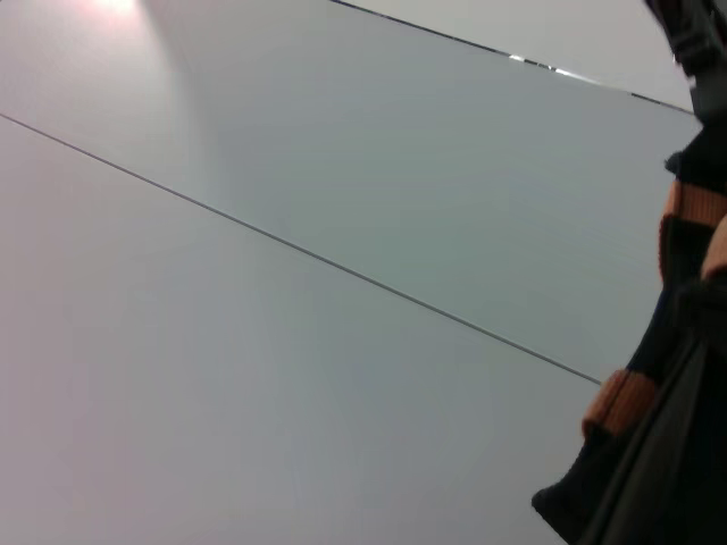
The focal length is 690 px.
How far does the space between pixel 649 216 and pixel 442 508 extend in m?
0.38

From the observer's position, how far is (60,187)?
2.446 ft

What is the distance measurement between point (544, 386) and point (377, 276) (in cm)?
18.5

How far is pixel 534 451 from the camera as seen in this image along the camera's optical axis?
56.5 cm

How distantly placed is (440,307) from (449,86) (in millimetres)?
322

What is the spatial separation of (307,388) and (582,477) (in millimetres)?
353

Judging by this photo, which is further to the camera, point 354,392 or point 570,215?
point 570,215

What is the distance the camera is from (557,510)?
10.65 inches

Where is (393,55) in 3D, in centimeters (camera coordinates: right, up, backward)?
(4.8, 27.9, -87.9)

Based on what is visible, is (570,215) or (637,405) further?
(570,215)

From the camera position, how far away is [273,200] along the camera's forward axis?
0.73 metres

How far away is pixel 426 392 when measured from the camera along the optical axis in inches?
23.51

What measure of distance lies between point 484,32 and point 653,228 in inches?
13.14

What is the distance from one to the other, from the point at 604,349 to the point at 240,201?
38.9 centimetres

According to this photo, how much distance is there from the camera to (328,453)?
0.56 m

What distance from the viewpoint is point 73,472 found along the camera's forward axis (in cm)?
55.8

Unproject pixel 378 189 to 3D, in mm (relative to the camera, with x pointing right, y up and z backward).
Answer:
(25, 93, -741)

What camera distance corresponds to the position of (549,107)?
815 millimetres

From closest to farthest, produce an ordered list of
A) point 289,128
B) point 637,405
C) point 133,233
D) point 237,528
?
point 637,405
point 237,528
point 133,233
point 289,128

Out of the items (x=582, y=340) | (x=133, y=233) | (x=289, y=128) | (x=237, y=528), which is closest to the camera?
(x=237, y=528)

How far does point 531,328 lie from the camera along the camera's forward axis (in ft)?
2.08

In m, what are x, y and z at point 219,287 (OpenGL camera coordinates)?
(-0.131, -0.012, -0.665)

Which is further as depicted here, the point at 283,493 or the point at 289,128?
the point at 289,128
